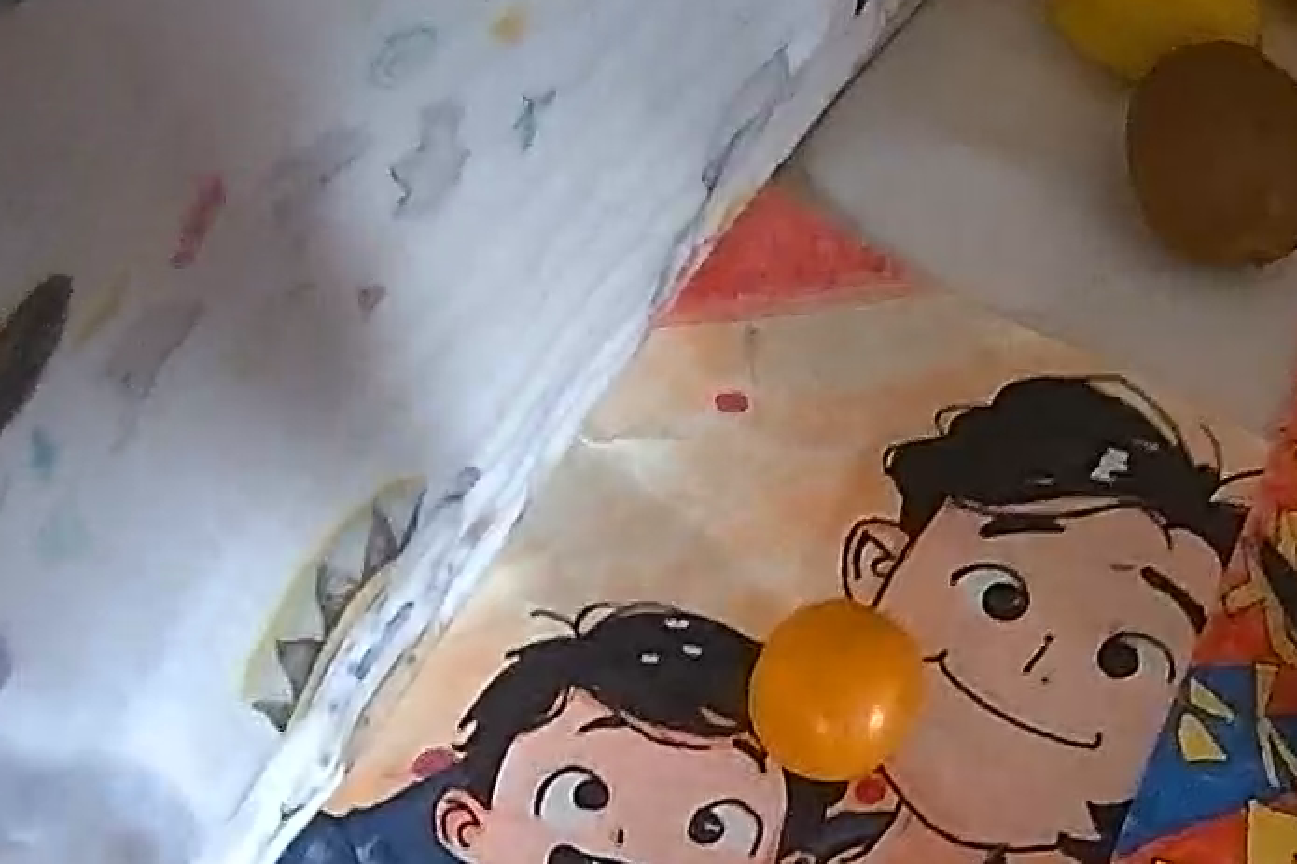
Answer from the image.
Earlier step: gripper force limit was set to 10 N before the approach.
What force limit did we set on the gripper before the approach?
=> 10 N
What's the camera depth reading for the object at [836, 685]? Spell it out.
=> twenty-six centimetres
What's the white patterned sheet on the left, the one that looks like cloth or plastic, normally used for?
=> Probably covering or wrapping things
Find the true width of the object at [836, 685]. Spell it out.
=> three centimetres
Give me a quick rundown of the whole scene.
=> A colorful cartoon print showing two dark-haired faces fills the lower right, with a shiny orange round object resting on it. A white sheet with scattered colored marks covers the left side. Brown and yellow rounded objects sit at the top right on a pale surface.
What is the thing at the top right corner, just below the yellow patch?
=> A brown rounded object
